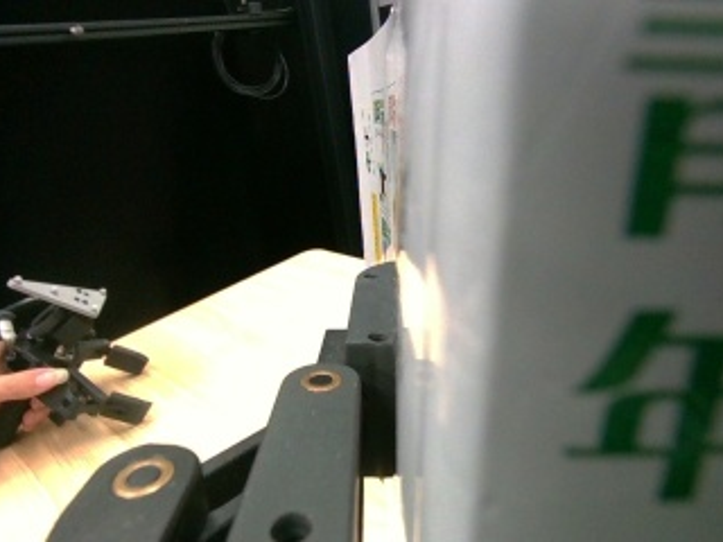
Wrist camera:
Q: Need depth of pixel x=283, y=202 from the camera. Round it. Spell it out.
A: one hundred ninety-four centimetres
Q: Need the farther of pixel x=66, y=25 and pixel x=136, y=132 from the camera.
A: pixel x=136, y=132
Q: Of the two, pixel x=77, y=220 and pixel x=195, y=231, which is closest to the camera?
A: pixel x=77, y=220
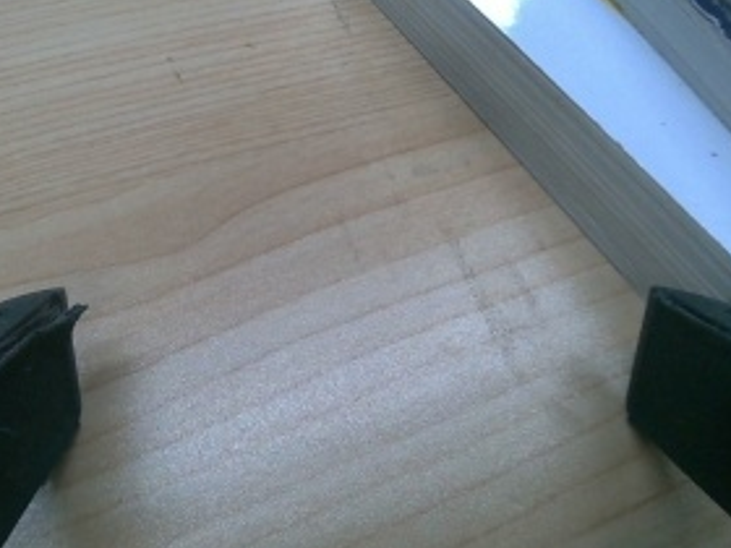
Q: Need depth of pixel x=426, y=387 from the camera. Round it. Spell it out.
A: ten centimetres
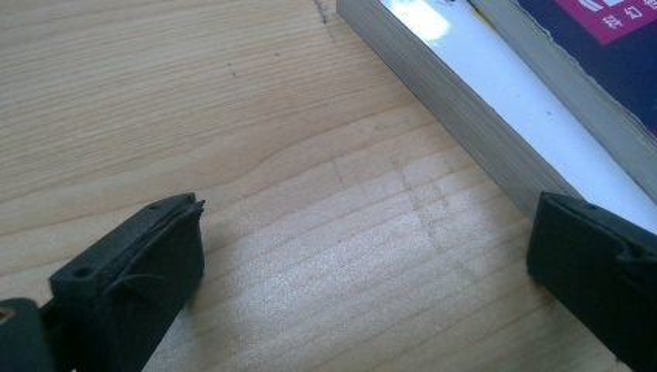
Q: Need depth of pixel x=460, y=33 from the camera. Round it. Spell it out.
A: eleven centimetres
